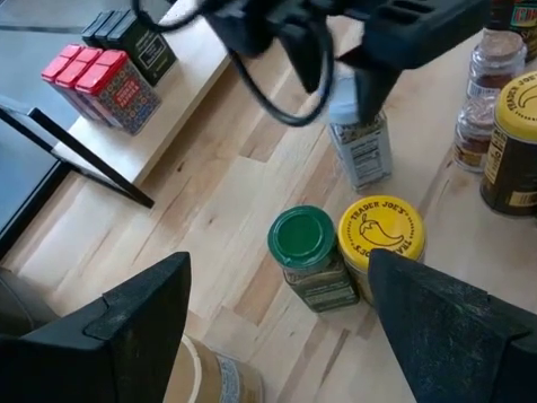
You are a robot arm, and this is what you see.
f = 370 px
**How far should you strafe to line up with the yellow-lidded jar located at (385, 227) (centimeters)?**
right 7.4

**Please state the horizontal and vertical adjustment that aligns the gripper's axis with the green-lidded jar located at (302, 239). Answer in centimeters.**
right 2.8; down 4.6

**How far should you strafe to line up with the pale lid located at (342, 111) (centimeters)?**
right 6.5

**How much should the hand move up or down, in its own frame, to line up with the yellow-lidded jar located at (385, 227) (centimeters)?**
down 3.2

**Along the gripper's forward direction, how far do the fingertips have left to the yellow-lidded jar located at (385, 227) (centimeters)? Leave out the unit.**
10.1

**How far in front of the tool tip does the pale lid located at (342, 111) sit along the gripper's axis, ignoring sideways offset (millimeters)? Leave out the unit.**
186

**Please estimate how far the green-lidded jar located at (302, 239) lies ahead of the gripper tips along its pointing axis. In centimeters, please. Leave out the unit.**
11.5

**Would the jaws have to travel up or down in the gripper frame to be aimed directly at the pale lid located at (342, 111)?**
up

